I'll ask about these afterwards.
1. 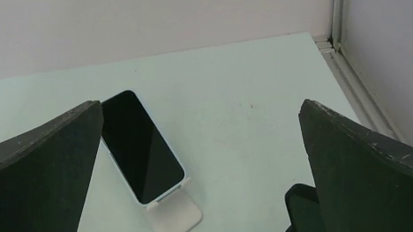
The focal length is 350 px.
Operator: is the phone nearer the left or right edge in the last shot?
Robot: left
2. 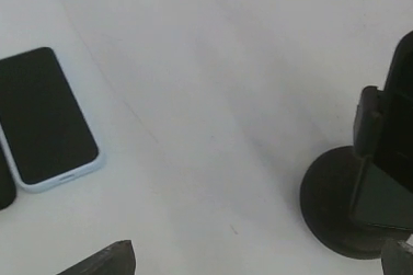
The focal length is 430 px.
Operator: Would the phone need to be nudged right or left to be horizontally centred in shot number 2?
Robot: right
